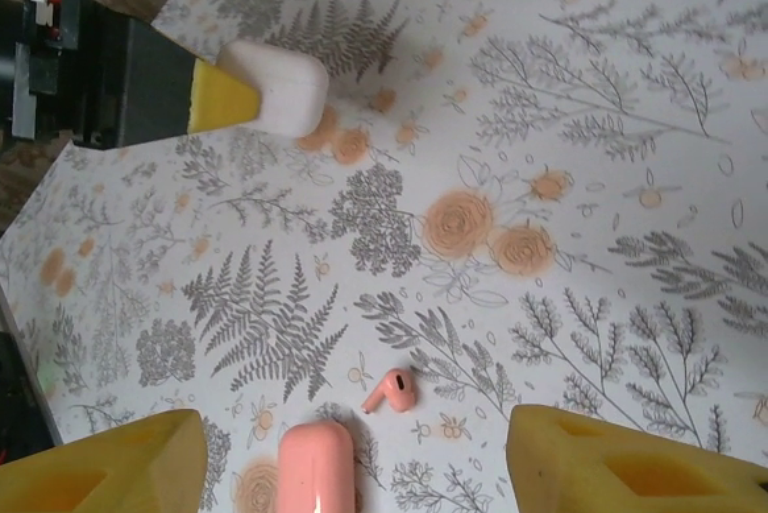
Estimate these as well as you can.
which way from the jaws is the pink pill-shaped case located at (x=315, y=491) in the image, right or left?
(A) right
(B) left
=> B
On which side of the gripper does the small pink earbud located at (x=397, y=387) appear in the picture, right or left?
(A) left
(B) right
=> B
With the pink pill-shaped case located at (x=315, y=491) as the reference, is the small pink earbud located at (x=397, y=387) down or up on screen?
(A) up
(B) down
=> A
